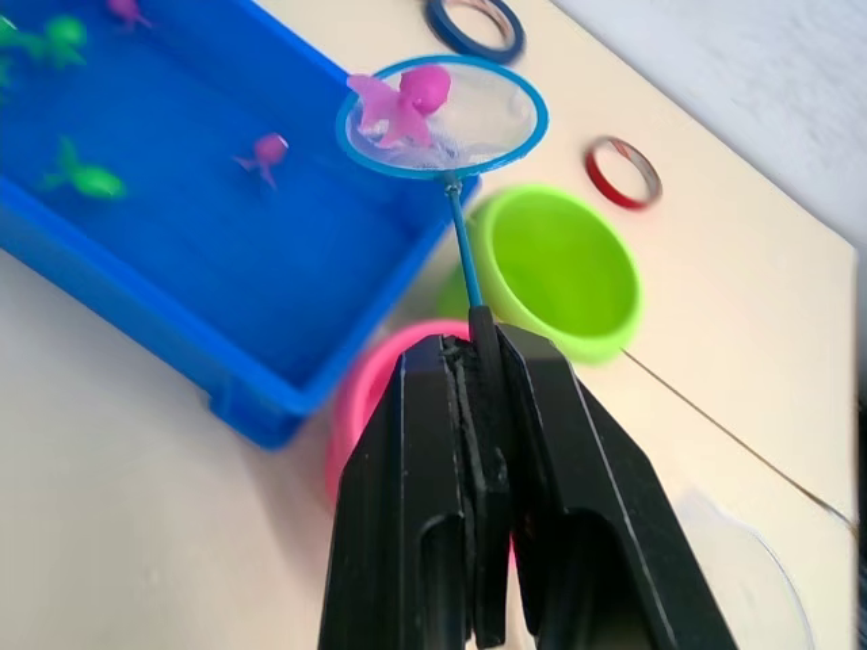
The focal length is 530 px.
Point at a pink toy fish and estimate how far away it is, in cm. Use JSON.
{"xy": [268, 149], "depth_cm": 33.2}
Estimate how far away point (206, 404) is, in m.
0.28
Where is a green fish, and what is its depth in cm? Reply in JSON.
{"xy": [95, 182], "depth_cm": 27.4}
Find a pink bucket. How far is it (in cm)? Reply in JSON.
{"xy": [359, 393], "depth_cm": 24.0}
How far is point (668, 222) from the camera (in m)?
0.52
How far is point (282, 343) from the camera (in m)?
0.30
